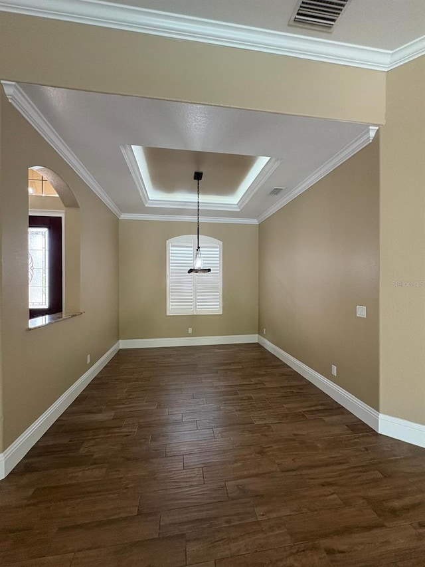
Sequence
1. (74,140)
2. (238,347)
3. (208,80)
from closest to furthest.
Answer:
(208,80)
(74,140)
(238,347)

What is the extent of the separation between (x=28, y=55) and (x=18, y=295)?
1.82 m

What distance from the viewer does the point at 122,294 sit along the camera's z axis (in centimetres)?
541

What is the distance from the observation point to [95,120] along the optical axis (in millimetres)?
2254

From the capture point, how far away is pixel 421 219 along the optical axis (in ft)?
7.14

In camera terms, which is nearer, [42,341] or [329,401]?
[42,341]

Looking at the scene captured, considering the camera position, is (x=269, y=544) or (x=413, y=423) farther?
(x=413, y=423)

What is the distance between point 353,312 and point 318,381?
1202mm

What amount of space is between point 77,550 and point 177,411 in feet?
4.86

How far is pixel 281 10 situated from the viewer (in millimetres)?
1842

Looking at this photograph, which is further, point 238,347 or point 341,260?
point 238,347

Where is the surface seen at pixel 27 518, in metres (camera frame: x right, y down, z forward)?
(-1.13, 1.43, 1.49)

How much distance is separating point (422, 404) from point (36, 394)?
137 inches

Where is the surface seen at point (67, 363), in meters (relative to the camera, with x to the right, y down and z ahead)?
(-1.69, 0.93, 2.85)

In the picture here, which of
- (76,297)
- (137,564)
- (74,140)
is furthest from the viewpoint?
(76,297)

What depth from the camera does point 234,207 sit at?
5.16 m

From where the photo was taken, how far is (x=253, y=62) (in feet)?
6.84

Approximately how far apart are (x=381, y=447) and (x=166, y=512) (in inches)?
73.9

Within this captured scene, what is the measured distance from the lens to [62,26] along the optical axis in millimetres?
1840

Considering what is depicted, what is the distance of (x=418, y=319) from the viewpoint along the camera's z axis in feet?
7.27

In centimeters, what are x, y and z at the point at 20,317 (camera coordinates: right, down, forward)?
(-159, 28, 203)

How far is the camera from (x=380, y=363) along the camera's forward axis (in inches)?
91.9

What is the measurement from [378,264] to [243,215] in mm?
3506
